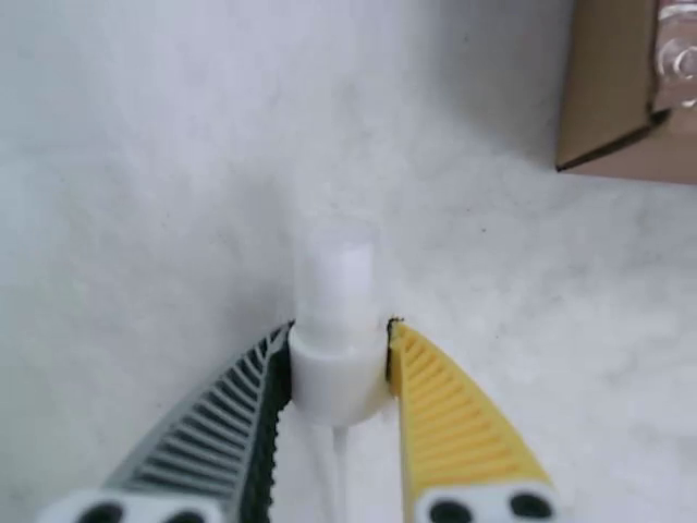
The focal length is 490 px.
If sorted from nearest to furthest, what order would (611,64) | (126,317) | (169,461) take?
(169,461), (611,64), (126,317)

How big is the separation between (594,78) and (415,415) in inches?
4.05

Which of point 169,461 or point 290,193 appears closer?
point 169,461

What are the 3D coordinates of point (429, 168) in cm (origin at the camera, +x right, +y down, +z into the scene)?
(2.6, -3.2, 16.2)

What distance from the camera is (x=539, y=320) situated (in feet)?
0.517

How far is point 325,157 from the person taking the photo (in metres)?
0.165

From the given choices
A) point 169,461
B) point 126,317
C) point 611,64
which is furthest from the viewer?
point 126,317

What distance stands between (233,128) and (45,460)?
133 mm

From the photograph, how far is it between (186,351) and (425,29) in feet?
0.444

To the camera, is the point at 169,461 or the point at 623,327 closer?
the point at 169,461

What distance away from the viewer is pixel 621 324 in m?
0.155

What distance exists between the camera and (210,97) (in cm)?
17.0

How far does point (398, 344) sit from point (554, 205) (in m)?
0.075

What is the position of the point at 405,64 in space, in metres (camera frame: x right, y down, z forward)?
(0.019, -0.067, 0.166)

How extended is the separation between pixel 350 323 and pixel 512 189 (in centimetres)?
7.8

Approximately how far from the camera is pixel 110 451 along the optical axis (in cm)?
16.9

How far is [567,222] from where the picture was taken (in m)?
0.157

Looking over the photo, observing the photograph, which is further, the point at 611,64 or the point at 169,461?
the point at 611,64

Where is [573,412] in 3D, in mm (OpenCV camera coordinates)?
(70, 46, 156)

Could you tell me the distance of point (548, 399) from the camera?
0.512 ft

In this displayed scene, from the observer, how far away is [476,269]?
0.159 metres

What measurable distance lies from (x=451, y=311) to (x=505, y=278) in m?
0.020

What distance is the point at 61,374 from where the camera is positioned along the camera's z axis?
0.569 feet
